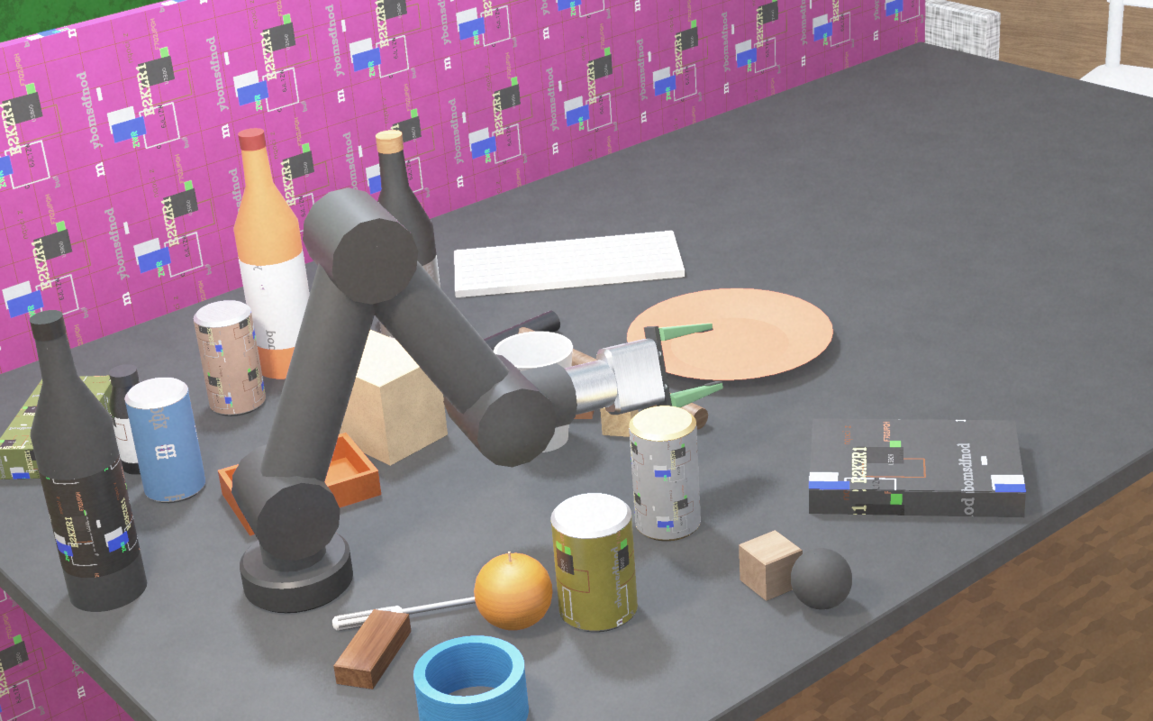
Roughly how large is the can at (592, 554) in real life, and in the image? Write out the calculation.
Physical size ≈ 12.6 cm
Edges: (589, 494), (598, 631)
Size in pixels = √((598 - 589)² + (631 - 494)²) = 137 px
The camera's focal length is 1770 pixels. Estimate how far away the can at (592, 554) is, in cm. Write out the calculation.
Distance from the camera = focal length × physical size / size in pixels = 1770 × 12.6 / 137 = 162.8 cm
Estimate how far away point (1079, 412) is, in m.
1.939
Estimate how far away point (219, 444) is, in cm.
201.0
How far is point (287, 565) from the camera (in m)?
1.700
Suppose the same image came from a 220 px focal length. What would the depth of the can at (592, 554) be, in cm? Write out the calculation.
Distance from the camera = focal length × physical size / size in pixels = 220 × 12.6 / 137 = 20.2 cm
